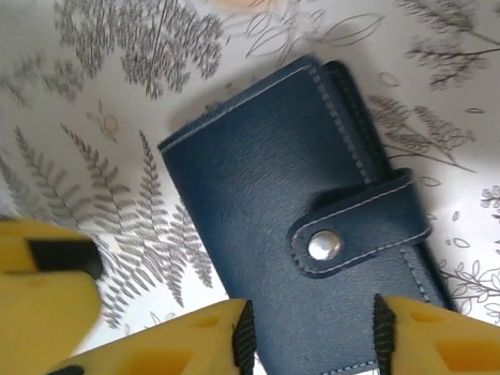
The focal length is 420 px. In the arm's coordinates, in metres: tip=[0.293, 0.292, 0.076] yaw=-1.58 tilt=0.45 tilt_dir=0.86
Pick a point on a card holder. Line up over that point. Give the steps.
Card holder: pixel (286, 211)
Where the gripper would land: (356, 253)
Offset right in the picture: about -0.025 m
Offset up in the picture: about 0.011 m
Picture right, in the arm's axes = (cos(yaw), sin(yaw)) = (cos(-1.58), sin(-1.58)) = (-0.009, -1.000)
Picture up, in the arm's axes = (-sin(yaw), cos(yaw)) = (1.000, -0.009)
Move = offset right * picture right + offset up * picture up = -0.025 * (-0.009, -1.000) + 0.011 * (1.000, -0.009) = (0.011, 0.025) m
Goal = tip + move = (0.293, 0.292) + (0.011, 0.025) = (0.304, 0.317) m
Length of the move = sqrt(0.011^2 + 0.025^2) = 0.027 m
Lined up already (within 0.02 m)? 0.027 >= 0.02, so no
